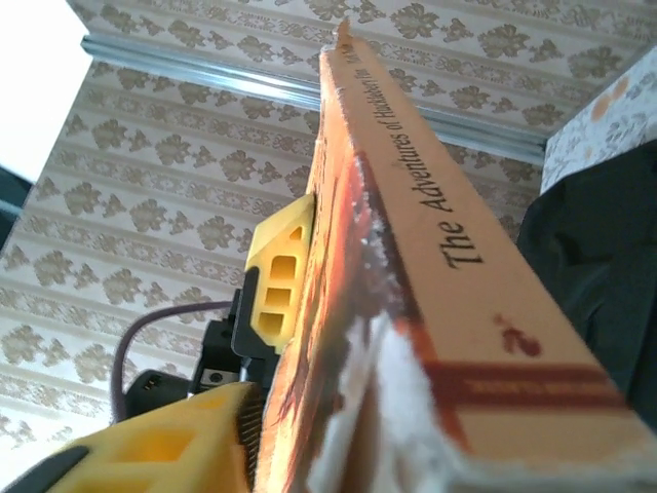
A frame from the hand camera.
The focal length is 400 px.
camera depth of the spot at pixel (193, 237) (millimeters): 757
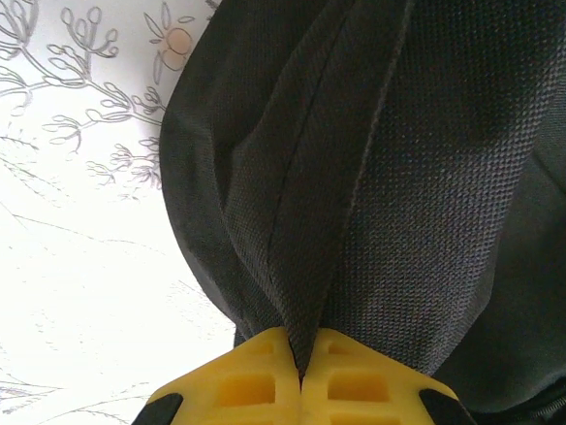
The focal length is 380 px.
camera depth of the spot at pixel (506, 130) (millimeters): 75
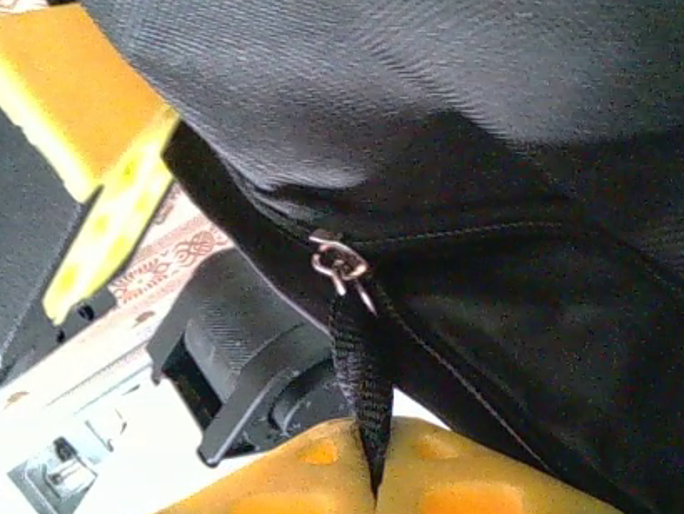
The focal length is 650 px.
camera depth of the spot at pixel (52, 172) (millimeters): 107
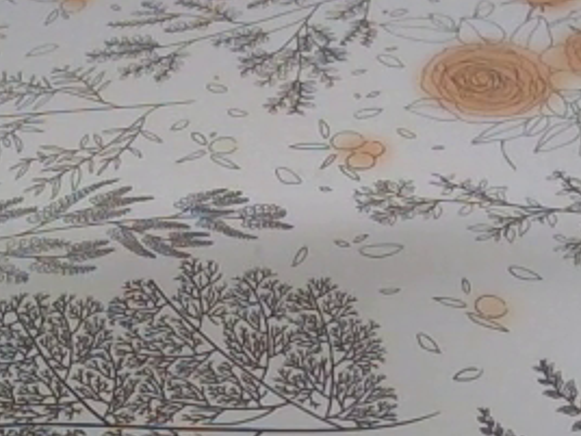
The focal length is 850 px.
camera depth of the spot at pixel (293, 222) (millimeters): 233
